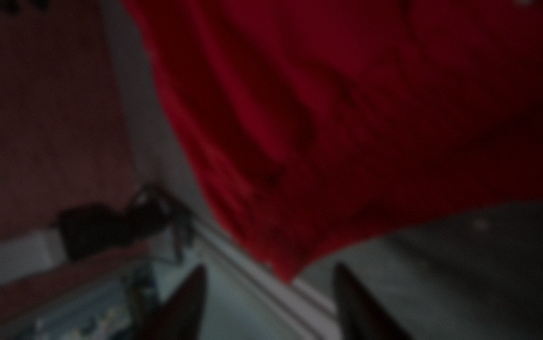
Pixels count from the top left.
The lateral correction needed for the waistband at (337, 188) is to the right.
